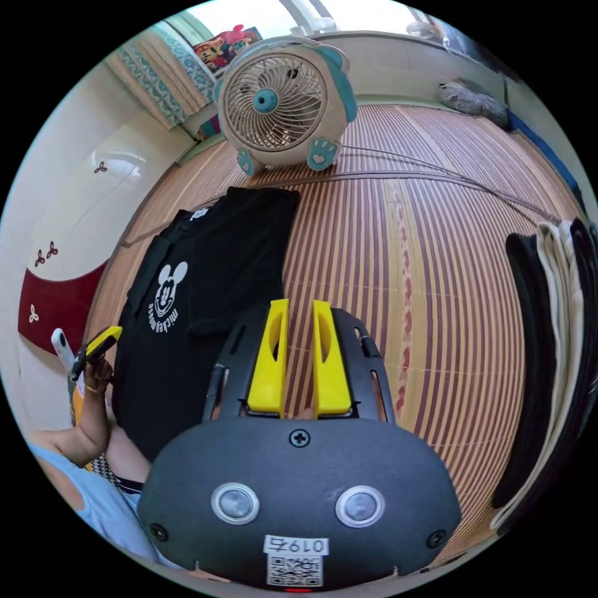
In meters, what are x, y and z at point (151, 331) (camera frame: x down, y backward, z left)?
(0.092, -0.438, 0.482)

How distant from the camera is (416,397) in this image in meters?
0.204

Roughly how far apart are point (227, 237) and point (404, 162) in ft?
1.830

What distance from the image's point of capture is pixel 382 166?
14.88 inches

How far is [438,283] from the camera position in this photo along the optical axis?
0.245 meters

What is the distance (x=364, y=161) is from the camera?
1.330 feet

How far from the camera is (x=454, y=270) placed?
239 millimetres

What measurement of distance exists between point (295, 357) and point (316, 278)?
0.148m

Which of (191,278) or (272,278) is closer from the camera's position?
(272,278)

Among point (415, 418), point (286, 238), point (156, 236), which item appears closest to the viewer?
point (415, 418)

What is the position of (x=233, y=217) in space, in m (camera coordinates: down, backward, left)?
(-0.244, -0.444, 0.194)

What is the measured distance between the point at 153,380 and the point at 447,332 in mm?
723

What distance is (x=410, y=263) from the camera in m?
0.272

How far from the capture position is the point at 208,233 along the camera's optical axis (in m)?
0.460

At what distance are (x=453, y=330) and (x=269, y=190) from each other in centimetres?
53.0

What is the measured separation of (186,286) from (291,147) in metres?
0.507

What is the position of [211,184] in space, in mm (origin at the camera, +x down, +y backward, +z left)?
(-568, -665, 432)

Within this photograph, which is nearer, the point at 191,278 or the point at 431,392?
the point at 431,392

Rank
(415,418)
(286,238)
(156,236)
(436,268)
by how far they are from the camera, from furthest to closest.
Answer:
(156,236), (286,238), (436,268), (415,418)

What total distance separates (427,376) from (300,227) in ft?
1.248

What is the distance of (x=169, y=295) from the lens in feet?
1.460

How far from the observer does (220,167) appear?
0.731 meters

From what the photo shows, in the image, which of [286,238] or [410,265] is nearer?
[410,265]
